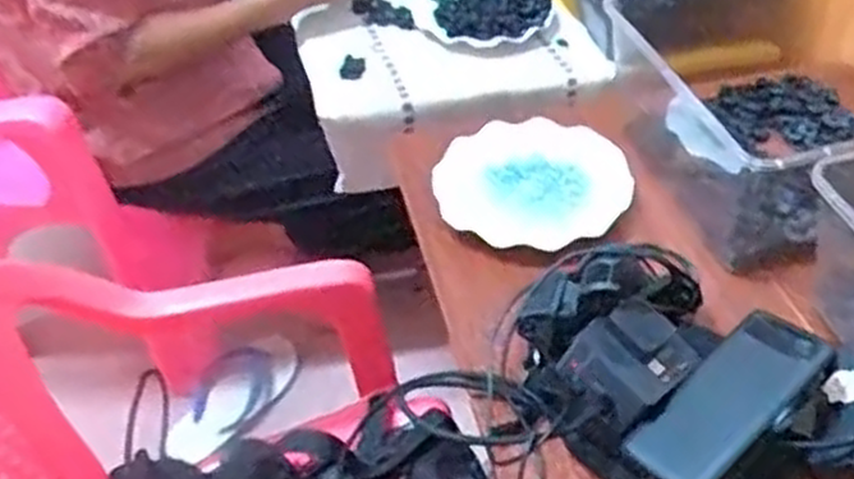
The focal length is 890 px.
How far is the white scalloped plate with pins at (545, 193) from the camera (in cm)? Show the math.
Endpoints: (430, 178), (633, 193)
True span ≈ 19.9 cm
Span in the image = √((633 - 430)² + (193 - 178)²) = 204 px
Depth = focal length × true span / span in the image = 890 × 19.9 / 204 = 86.8 cm
